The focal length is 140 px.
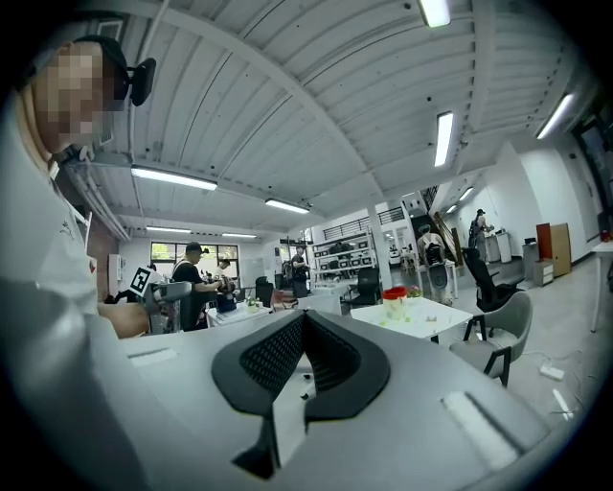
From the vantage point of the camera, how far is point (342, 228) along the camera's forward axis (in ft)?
19.540

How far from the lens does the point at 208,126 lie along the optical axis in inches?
50.19

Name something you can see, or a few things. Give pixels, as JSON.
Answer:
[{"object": "red container", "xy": [395, 292]}]

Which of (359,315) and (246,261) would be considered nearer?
(359,315)

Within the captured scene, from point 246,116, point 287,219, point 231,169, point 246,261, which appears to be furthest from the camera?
point 246,261

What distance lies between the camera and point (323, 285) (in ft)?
12.141

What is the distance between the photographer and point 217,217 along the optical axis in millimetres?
3884

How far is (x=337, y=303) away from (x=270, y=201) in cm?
219.8

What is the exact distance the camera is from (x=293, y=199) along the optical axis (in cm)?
373.6

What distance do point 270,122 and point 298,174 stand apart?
1224mm

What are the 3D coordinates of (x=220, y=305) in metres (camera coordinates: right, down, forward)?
(-1.057, 0.812, 1.537)

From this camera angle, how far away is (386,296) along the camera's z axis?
0.945 metres

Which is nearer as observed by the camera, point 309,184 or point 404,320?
point 404,320

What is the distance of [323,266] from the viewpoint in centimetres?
453.4

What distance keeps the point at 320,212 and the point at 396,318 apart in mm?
4070

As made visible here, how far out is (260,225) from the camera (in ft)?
16.532

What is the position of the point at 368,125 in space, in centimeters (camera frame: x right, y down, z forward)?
(85.5, -158.8, 161.0)

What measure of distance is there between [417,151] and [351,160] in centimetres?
129.7
